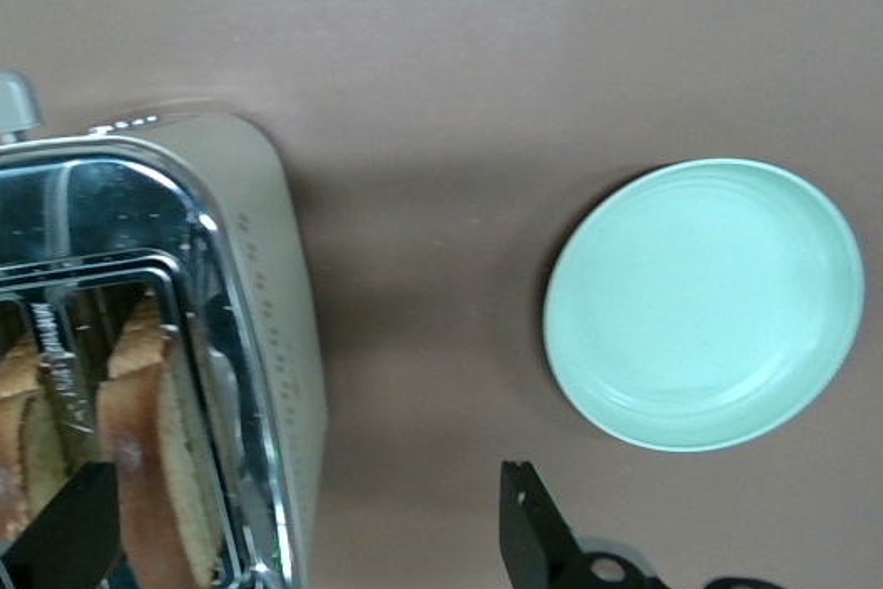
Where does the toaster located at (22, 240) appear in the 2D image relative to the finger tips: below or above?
Above.
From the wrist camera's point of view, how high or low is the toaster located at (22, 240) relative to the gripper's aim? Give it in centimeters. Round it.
Up by 5 cm.
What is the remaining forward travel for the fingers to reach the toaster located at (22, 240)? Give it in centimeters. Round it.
Approx. 8 cm.
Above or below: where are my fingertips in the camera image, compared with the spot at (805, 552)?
Above.
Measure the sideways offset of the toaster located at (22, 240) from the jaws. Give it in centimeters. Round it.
Left by 11 cm.
